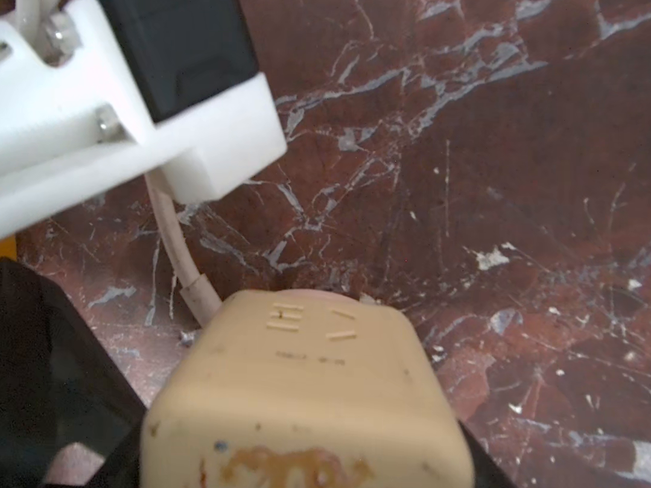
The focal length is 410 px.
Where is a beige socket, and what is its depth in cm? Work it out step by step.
Location: (308, 457)
Opposite edges: (143, 426), (458, 426)
Span in the image = 458 - 143 = 315 px
Physical span ≈ 5.4 cm
Distance = focal length · physical span / span in the image = 410 · 5.4 / 315 = 7.0 cm
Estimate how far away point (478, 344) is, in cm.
15.9
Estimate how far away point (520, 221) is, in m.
0.157
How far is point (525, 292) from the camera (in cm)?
15.7
